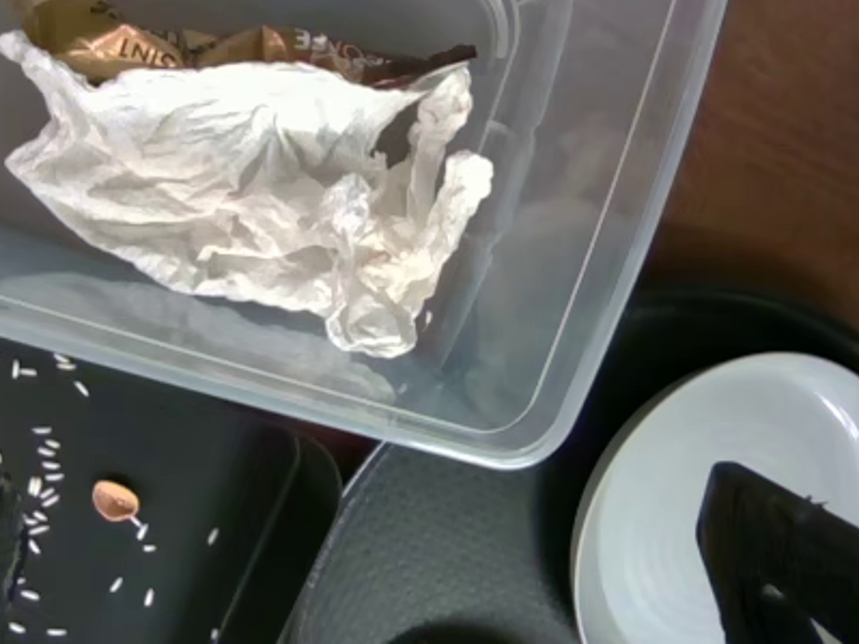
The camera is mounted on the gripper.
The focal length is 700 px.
| fingers to the plate @ 780,414 forward along the gripper's pointing direction | 20 cm. |
| lateral move to align with the plate @ 780,414 | Right: 20 cm. |
